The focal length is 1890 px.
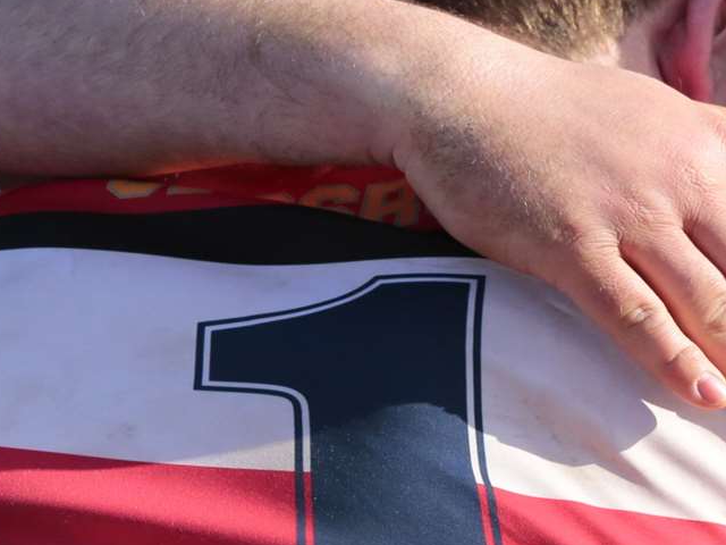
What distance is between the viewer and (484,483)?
175 centimetres

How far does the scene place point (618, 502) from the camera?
1774mm

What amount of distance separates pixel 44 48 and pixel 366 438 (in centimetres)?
62

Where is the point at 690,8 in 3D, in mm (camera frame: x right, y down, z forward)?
(410, -330, 2359)

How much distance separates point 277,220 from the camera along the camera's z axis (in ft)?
6.27

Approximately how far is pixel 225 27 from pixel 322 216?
0.79ft

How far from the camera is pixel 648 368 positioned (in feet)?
5.86

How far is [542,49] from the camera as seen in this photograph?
7.34 feet

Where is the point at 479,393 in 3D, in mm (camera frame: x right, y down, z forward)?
(110, 114, 1777)

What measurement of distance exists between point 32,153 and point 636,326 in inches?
28.0

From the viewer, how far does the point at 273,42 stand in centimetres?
196

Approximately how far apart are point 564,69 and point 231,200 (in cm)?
37

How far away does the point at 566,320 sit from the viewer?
1842mm

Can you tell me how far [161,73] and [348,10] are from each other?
207 millimetres

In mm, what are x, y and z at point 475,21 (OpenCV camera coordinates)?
(134, -298, 2239)

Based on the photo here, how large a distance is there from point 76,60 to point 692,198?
26.8 inches

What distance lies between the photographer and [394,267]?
1.85m

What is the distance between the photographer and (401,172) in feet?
6.34
